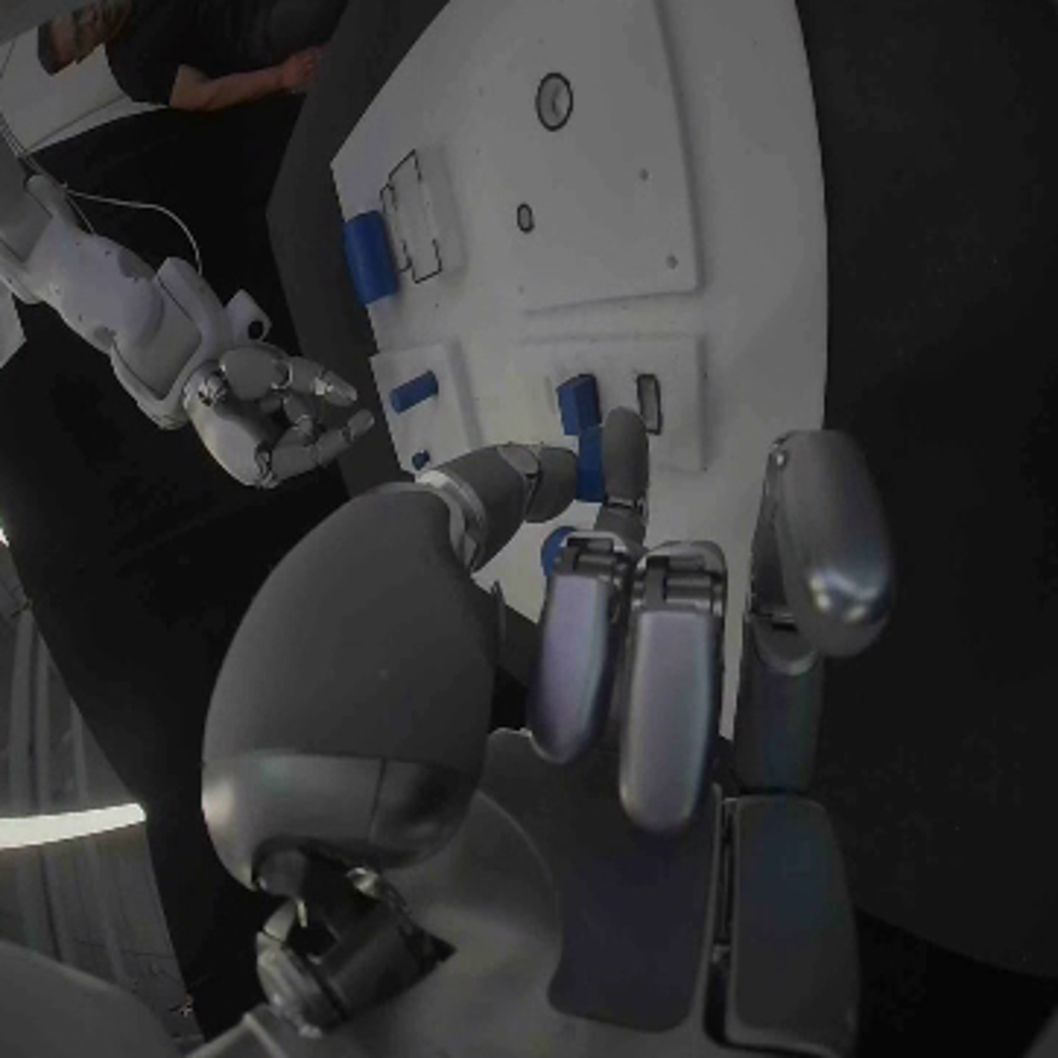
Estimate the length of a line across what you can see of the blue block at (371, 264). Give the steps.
Real span: about 5.6 cm
Edge pixels: (360, 217), (380, 297)
Apparent span = sqrt((380 - 360)^2 + (297 - 217)^2) = 82 px
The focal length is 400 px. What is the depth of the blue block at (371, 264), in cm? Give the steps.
Distance = focal length * real span / apparent span = 400 * 5.6 / 82 = 27.3 cm
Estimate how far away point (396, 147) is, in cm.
24.5
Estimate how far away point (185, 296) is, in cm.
24.8
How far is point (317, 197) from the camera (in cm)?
38.3
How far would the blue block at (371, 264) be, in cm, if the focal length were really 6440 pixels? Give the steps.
Distance = focal length * real span / apparent span = 6440 * 5.6 / 82 = 439.8 cm
